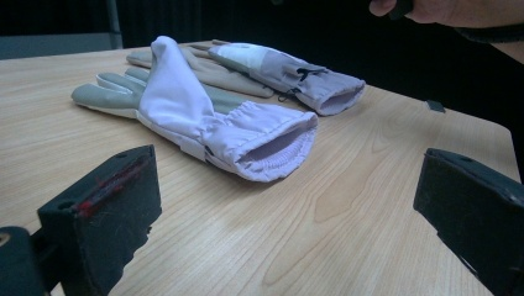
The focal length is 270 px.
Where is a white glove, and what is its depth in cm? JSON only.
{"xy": [328, 89], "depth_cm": 32.6}
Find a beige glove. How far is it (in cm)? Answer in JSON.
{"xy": [213, 75], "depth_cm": 39.0}
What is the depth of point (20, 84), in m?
0.311
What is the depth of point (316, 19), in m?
0.586
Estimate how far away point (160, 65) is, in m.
0.253
